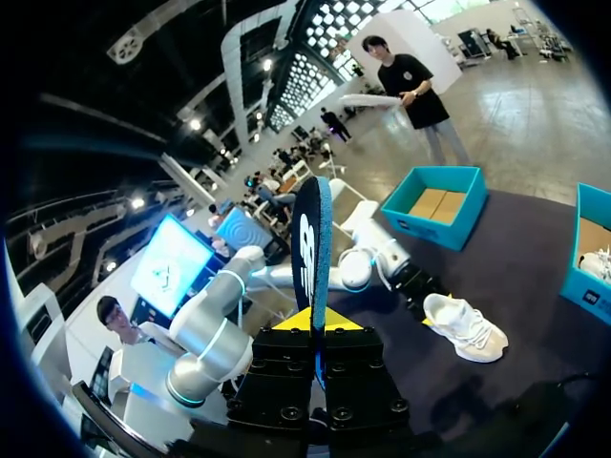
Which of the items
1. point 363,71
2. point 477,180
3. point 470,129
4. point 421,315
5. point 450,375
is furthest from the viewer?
point 363,71

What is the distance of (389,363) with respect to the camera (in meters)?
0.51

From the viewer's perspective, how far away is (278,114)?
6447 mm

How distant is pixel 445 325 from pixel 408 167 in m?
2.86

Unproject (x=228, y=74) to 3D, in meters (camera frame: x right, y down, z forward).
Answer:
(-2.579, -4.565, 3.946)

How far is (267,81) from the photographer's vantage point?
5.41 m

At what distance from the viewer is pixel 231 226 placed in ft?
10.14

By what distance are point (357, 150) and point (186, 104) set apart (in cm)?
495.2

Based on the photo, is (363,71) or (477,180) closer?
(477,180)

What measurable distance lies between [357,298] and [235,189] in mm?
6741

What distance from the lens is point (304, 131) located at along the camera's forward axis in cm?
663.9

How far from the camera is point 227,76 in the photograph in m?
3.99

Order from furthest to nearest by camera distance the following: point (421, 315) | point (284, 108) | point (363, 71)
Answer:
point (284, 108) > point (363, 71) > point (421, 315)

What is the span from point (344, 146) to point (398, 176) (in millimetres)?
3528

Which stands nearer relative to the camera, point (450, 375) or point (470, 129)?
point (450, 375)

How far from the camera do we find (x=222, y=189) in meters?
6.45

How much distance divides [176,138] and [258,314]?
18.648ft

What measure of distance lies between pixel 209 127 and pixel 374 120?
18.116ft

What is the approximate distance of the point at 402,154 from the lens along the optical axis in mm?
3109

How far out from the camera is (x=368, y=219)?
24.77 inches

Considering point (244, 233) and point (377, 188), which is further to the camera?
point (244, 233)

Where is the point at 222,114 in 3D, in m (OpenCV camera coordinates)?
(-3.273, -4.112, 5.385)

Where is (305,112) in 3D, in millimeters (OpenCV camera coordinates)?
(-514, -4519, 6424)
